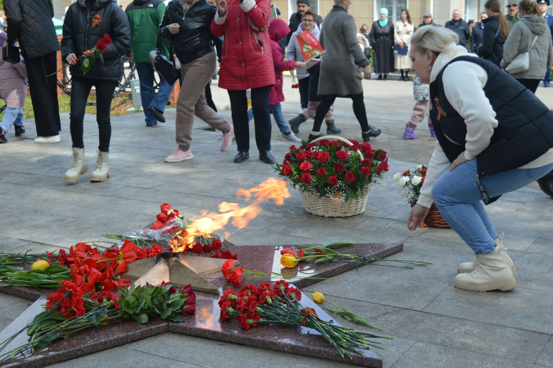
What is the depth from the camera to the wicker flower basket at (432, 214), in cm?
496.5
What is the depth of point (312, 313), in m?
3.125
